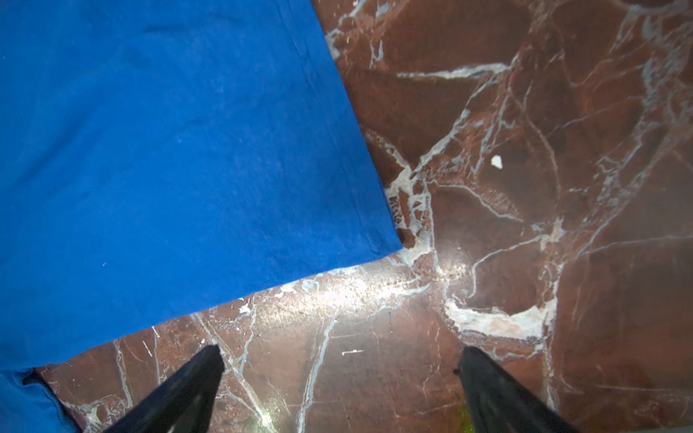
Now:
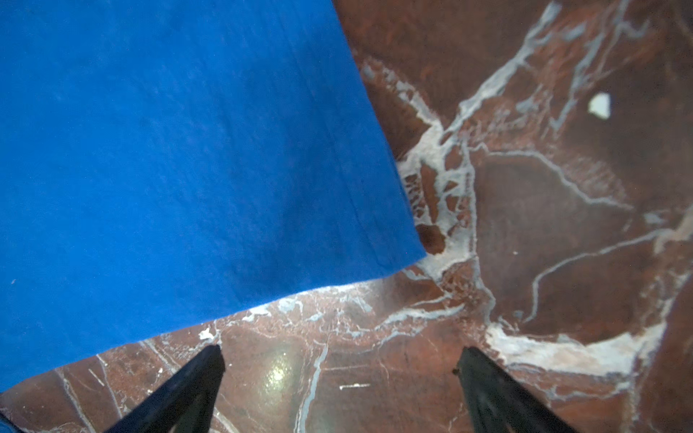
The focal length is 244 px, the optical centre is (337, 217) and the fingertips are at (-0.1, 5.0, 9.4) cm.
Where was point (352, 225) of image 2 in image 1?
[356, 225]
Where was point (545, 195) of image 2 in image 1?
[472, 212]
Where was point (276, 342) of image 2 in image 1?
[297, 315]
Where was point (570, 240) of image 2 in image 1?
[491, 240]
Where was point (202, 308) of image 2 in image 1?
[248, 283]
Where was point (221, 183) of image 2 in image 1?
[273, 197]
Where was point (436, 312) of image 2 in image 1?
[411, 290]
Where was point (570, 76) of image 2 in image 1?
[479, 145]
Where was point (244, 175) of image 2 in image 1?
[289, 192]
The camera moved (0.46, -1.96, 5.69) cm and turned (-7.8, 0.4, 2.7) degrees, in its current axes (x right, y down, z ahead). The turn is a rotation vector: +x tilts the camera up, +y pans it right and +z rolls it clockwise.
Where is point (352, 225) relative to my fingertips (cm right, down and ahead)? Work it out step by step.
In image 1: (356, 225)
Lens distortion: small
With the camera's turn undone = (356, 225) rotated by (7.8, -0.4, -2.7) degrees = (354, 191)
Parallax in y = 191 - 225 = -34 px
Pixels from centre = 191 - 217 = -26 px
Depth = (focal length * move down - pixels from centre * move ahead) / parallax = (244 * (-1.96) - (-26) * 5.69) / (-34) = (-478.24 - (-147.94)) / (-34) = -330.3 / (-34) = 9.7 cm
Right of the camera = (x - centre x) * depth / focal length = (352 - 337) * 9.7 / 244 = 0.6 cm
Down from the camera = (y - centre y) * depth / focal length = (225 - 217) * 9.7 / 244 = 0.3 cm
From the fingertips = (right, down, depth) - fingertips = (0.6, 0.3, 9.7) - (-0.1, 5.0, 9.4) = (0.7, -4.7, 0.3) cm
Is that point where the fingertips would close? no
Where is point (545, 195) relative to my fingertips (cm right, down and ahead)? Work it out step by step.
In image 1: (472, 212)
Lens distortion: small
With the camera's turn undone = (472, 212) rotated by (7.8, -0.4, -2.7) degrees = (470, 172)
Parallax in x = 470 - 545 = -75 px
Pixels from centre = 470 - 337 = 133 px
Depth = (focal length * move right - pixels from centre * move ahead) / parallax = (244 * 0.46 - 133 * 5.69) / (-75) = (112.24 - 756.77) / (-75) = -644.53 / (-75) = 8.6 cm
Right of the camera = (x - centre x) * depth / focal length = (545 - 337) * 8.6 / 244 = 7.3 cm
Down from the camera = (y - centre y) * depth / focal length = (195 - 217) * 8.6 / 244 = -0.8 cm
From the fingertips = (right, down, depth) - fingertips = (7.3, -0.8, 8.6) - (-0.1, 5.0, 9.4) = (7.4, -5.8, -0.8) cm
Is that point where the fingertips would close? no
